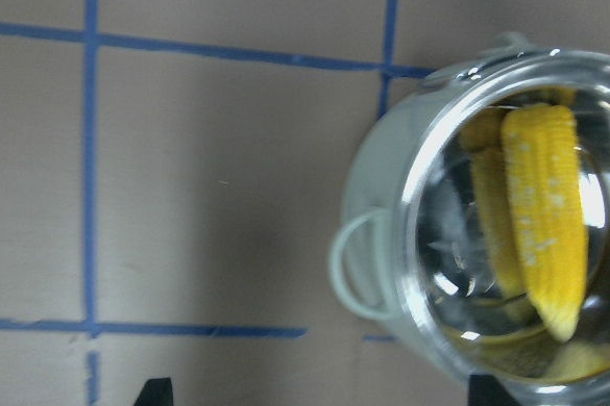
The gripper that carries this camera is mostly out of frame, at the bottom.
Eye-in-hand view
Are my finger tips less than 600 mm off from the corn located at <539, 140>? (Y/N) Y.
